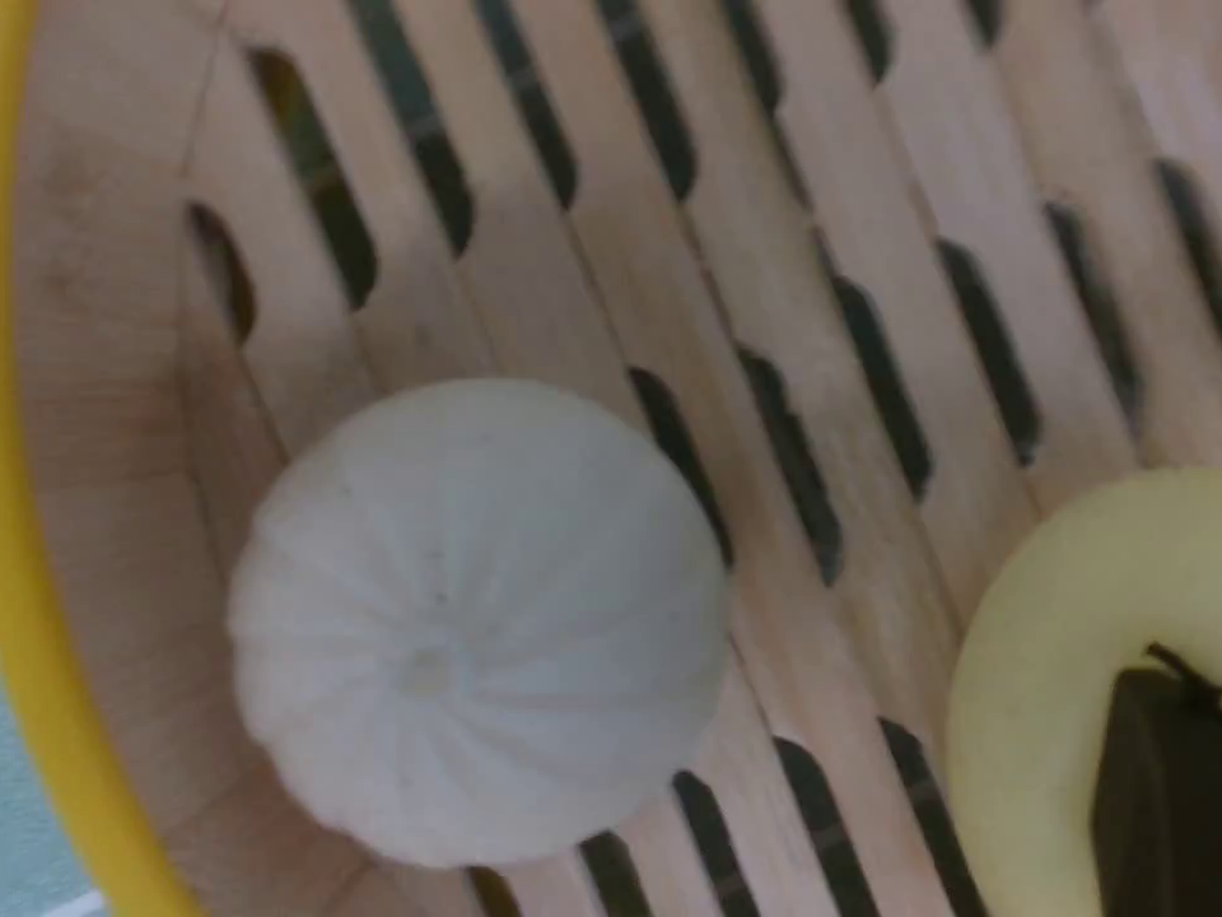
The range from the camera to the pale yellow bun at column 1067, row 624 is 11.2 cm.
To grasp the cream-white bun at column 475, row 624, the gripper must open about 5.0 cm.
The distance of the pale yellow bun at column 1067, row 624 from the cream-white bun at column 475, row 624 is about 5.7 cm.
Along the camera's viewing axis, the cream-white bun at column 475, row 624 is 11.0 cm out.
